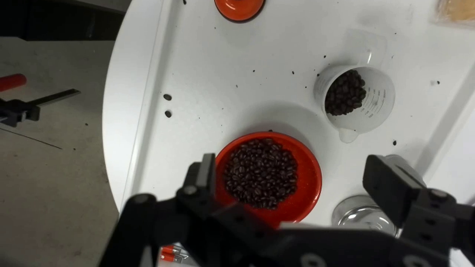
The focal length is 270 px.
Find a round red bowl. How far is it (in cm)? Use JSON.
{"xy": [310, 177], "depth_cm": 42.1}
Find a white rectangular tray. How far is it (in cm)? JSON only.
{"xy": [207, 66], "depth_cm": 40.1}
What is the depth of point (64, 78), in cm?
118.9
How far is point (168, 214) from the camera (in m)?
0.11
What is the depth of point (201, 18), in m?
0.38
